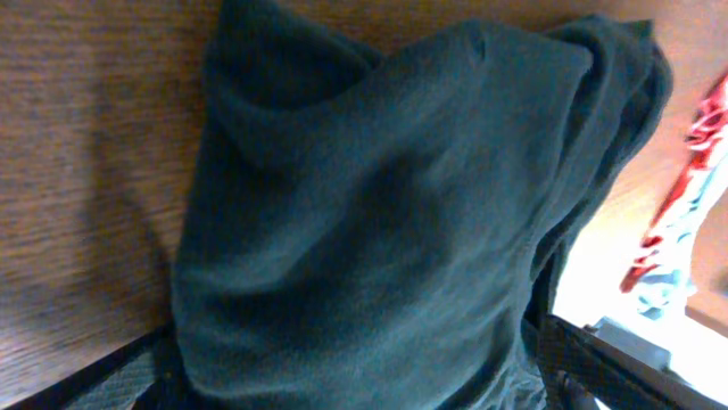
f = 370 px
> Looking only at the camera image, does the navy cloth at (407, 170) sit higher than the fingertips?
Yes.
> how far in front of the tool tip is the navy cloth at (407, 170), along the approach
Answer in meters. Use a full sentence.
The forward distance from the fingertips along the gripper's axis to the navy cloth at (407, 170) is 0.015 m.
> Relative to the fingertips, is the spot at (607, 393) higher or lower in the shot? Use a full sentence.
The spot at (607, 393) is lower in the shot.
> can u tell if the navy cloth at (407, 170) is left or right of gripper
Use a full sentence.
For alignment with the navy cloth at (407, 170), the direction of travel is right.
